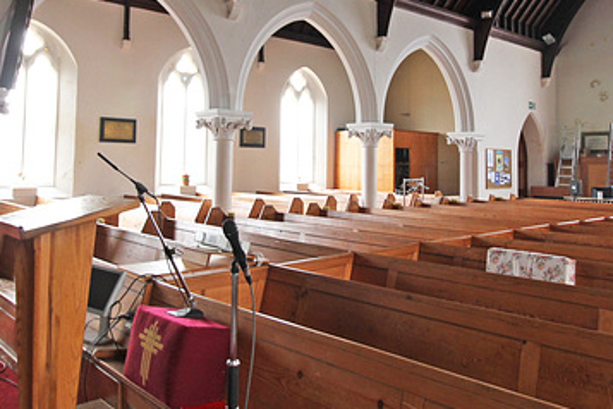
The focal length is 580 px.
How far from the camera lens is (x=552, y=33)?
13.2 metres

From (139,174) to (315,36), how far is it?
16.1 ft

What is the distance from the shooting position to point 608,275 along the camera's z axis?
306 centimetres

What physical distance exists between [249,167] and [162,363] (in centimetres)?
972

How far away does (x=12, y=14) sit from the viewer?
5.65 meters

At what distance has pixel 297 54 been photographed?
39.6 ft

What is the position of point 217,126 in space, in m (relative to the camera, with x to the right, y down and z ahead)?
(-1.18, -1.05, 7.65)

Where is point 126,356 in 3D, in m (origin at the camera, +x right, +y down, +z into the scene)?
(-0.70, 0.58, 2.33)

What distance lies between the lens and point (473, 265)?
143 inches

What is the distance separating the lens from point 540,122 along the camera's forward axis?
1356 cm

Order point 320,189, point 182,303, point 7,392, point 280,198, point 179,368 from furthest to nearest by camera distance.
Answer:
point 320,189
point 280,198
point 7,392
point 182,303
point 179,368

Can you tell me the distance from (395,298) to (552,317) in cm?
66

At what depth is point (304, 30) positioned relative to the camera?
39.8 feet

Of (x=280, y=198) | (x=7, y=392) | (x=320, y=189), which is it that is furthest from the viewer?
(x=320, y=189)

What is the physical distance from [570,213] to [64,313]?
5985mm

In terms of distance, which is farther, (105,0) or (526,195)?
(526,195)

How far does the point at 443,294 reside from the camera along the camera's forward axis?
280cm

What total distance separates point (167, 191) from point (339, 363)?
30.7 ft

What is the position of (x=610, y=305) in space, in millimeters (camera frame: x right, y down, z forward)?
(1126, 366, 2203)

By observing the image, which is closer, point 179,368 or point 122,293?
point 179,368

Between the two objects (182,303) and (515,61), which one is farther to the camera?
(515,61)

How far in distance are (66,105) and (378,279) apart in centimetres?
777

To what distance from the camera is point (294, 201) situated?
7.06m
